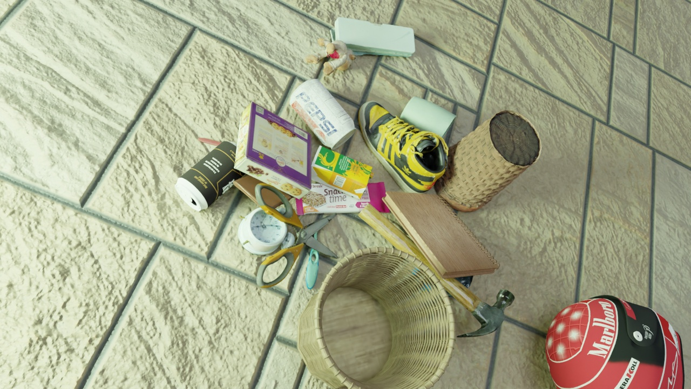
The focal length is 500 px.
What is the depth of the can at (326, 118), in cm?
101.6
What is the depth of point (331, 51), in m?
1.060
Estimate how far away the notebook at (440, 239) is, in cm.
96.4
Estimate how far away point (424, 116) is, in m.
1.067
